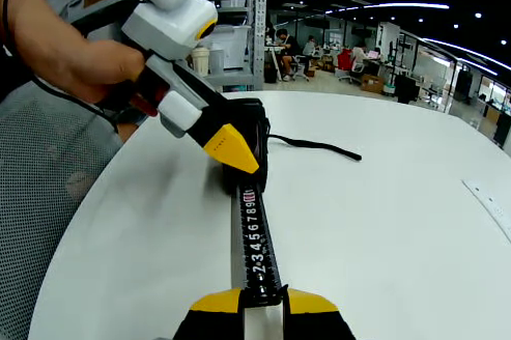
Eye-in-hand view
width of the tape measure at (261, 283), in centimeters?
Something like 2.1 cm.
